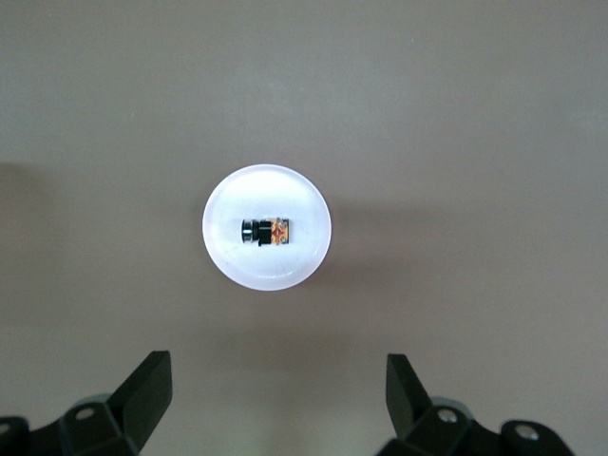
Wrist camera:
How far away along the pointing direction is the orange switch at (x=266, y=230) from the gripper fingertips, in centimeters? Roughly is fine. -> 36 cm more.
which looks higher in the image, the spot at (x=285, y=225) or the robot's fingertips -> In the image, the spot at (x=285, y=225) appears higher than the robot's fingertips.
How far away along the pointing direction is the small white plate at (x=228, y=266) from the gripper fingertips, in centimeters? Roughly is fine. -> 38 cm more.
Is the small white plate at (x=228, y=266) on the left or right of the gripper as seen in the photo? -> The answer is left.
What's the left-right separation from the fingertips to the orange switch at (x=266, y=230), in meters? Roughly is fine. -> I'd say 0.04 m left.
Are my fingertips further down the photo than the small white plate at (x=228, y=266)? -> Yes.
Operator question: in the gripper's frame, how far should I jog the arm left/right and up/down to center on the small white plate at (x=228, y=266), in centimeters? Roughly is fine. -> You'd move 10 cm left and 4 cm down.
